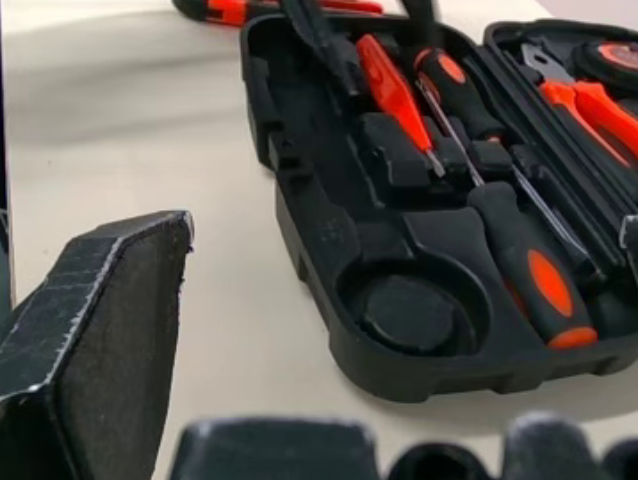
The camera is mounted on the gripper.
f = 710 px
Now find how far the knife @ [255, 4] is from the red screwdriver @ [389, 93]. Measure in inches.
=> 4.8in
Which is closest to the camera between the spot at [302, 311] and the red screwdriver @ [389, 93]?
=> the spot at [302, 311]
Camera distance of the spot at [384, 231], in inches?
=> 11.6in
